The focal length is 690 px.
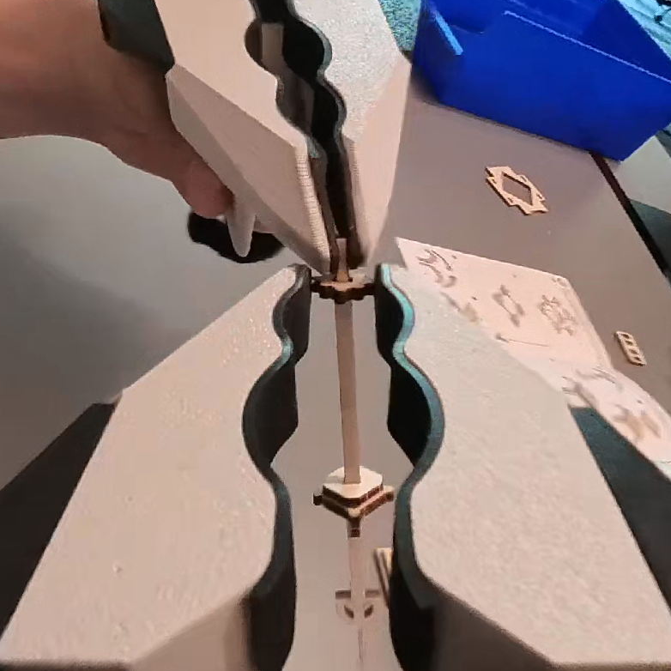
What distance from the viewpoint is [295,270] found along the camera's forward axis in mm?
128

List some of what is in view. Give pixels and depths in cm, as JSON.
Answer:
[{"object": "small dark-edged wooden collar", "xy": [341, 288], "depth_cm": 14.2}, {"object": "thin wooden spire", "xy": [348, 392], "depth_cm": 15.6}, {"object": "blue bin", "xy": [545, 53], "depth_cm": 62.1}, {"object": "square platform", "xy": [353, 494], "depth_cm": 15.8}, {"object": "grey table", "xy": [54, 311], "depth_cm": 31.7}, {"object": "punched-out sheet", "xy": [500, 311], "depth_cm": 48.0}]

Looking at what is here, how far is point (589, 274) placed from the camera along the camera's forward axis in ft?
1.886

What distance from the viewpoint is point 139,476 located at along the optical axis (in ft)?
0.272

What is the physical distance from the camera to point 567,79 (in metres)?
0.652

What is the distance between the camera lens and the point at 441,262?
485mm

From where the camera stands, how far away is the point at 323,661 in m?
0.273

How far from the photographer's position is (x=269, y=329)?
0.362 ft

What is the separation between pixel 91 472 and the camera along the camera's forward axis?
84 millimetres
